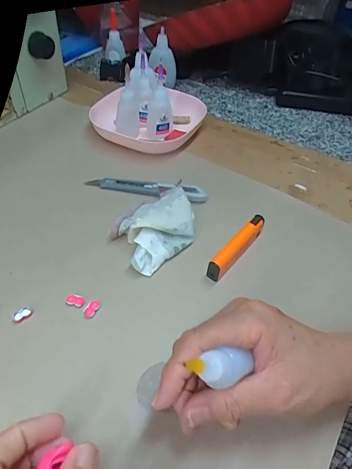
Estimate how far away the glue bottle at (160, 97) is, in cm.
44.5
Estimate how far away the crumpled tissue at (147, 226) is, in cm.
35.5
